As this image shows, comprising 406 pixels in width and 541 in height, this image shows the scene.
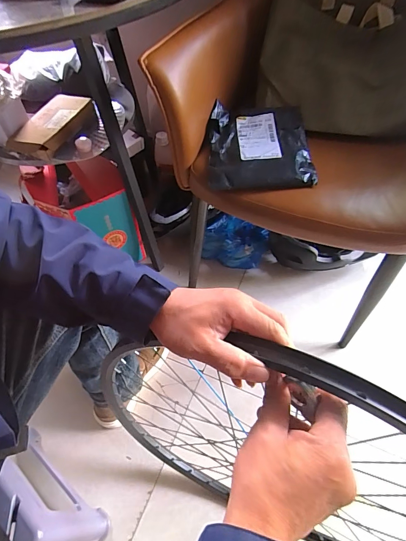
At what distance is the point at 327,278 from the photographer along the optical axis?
979mm

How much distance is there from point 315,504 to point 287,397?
0.082 metres

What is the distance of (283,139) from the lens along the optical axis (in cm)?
63.8

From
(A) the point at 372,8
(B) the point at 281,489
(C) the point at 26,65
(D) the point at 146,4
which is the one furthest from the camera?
(C) the point at 26,65

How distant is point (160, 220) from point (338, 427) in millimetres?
823

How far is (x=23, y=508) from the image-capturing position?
465 mm

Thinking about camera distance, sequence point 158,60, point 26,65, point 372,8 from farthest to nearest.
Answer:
point 26,65 → point 372,8 → point 158,60

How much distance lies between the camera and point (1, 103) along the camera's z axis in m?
0.670

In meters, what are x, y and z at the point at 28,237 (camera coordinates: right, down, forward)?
(-0.187, -0.035, 0.341)

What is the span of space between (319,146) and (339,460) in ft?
1.921

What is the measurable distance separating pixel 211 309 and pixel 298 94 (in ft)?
1.952

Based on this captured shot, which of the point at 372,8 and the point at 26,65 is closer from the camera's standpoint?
the point at 372,8

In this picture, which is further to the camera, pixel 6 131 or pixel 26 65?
pixel 26 65

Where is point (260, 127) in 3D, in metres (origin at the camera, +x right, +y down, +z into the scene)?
(0.111, -0.282, 0.662)

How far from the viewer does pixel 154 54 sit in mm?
543

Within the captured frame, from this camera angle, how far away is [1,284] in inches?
13.32

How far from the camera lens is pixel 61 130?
2.288 ft

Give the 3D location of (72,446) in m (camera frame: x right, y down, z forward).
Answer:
(-0.302, 0.407, 0.739)

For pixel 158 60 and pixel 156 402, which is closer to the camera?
pixel 158 60

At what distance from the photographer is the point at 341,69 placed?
0.674 metres

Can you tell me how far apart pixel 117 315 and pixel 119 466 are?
1.828 feet

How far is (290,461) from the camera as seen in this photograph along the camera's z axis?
25.5 cm
